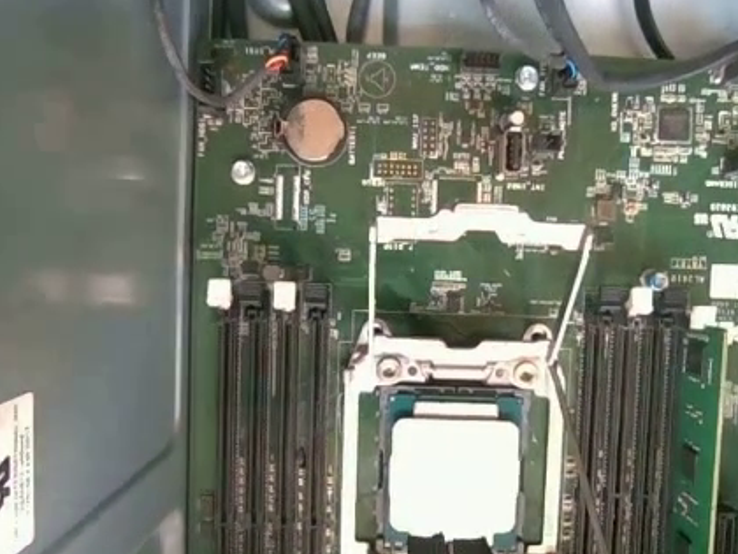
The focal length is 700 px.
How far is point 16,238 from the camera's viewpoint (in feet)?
0.45

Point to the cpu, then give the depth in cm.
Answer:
(455, 477), 23.4 cm

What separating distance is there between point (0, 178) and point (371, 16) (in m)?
0.16

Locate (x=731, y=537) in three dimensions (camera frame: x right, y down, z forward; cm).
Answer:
(12.7, 9.1, 23.2)

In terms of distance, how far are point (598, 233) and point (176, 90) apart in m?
0.15

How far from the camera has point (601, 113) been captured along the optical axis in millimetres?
239

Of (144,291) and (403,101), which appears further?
(403,101)

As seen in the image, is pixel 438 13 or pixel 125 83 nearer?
pixel 125 83

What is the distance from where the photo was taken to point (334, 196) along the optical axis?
0.24m

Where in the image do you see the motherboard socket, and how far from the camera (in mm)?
(371, 470), 241 mm

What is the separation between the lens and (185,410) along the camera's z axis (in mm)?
242

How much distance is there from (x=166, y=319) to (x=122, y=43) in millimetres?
85

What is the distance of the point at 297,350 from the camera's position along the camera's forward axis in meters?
0.24

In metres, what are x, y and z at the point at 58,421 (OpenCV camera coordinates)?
(-0.067, 0.031, 0.154)

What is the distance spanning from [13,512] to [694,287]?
0.707ft

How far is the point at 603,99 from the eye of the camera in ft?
0.78

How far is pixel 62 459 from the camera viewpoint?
156 millimetres

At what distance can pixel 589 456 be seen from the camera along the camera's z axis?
23.8 cm
